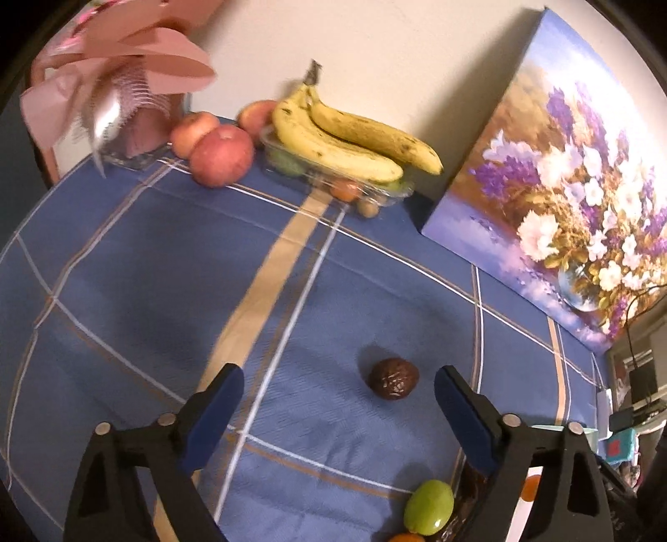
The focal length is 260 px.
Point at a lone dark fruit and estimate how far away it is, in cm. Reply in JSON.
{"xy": [393, 378], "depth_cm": 18.5}
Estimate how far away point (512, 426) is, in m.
0.061
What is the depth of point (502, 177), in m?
0.238
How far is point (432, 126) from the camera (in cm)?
28.7
